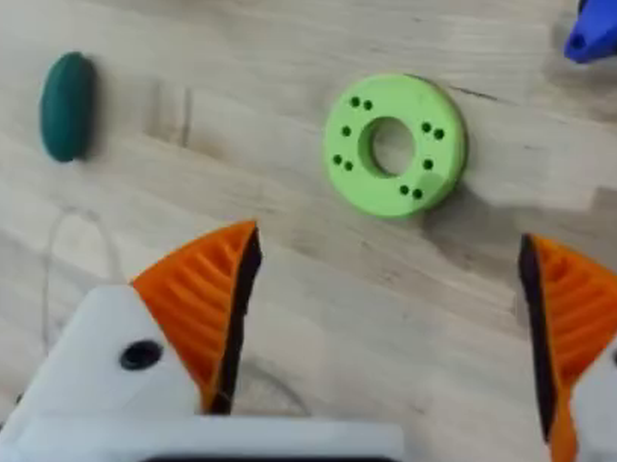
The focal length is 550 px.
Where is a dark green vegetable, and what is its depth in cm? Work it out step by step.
Position in the image: (72, 79)
Opposite edges: (63, 161), (70, 54)
Size in the image = sqrt((70 - 63)**2 + (161 - 54)**2) = 107 px
Physical size ~ 8.6 cm
Distance from the camera = focal length * physical size / size in the image = 550 * 8.6 / 107 = 44.2 cm
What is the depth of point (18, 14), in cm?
48.6
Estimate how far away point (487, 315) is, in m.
0.34
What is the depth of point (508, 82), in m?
0.32
